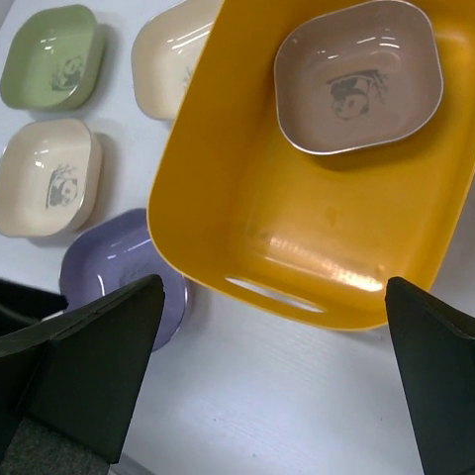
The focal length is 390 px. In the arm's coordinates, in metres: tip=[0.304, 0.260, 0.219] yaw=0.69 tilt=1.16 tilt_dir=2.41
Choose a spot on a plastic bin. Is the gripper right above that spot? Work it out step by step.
Plastic bin: at (338, 237)
Where the gripper would land: (347, 310)
Error right in the image ≈ -0.015 m
Error up in the image ≈ 0.068 m
Image right, in the arm's axes = (cos(yaw), sin(yaw)) = (cos(0.69), sin(0.69)) = (0.771, 0.637)
Image up, in the arm's axes = (-sin(yaw), cos(yaw)) = (-0.637, 0.771)
Move = error right × image right + error up × image up = -0.015 × (0.771, 0.637) + 0.068 × (-0.637, 0.771) = (-0.055, 0.043) m
New position = tip + move = (0.304, 0.260) + (-0.055, 0.043) = (0.249, 0.303) m
Distance to move = √((-0.055)² + 0.043²) = 0.070 m
Lined up (within 0.02 m)? 0.070 ≥ 0.02, so no
